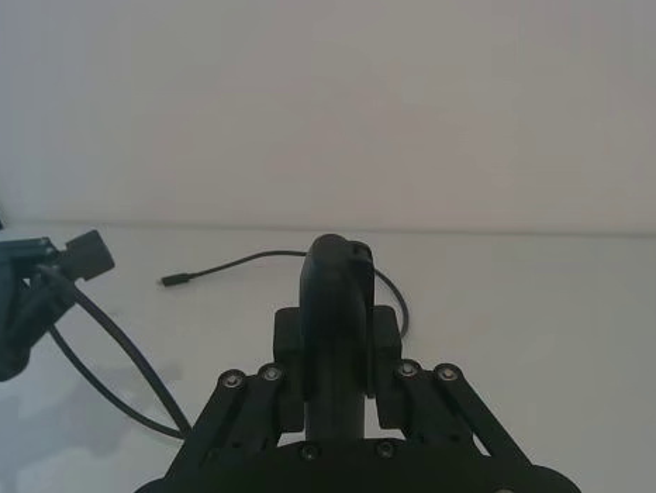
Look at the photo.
- the depth at point (75, 423)? (in centimetres)
- ~41.3 centimetres
- Compute the depth of point (259, 397) in camera coordinates. (in centimetres)
- ~14.5 centimetres
- How far is point (576, 292) from point (75, 423)? (in centimetres)
- ~41.9 centimetres
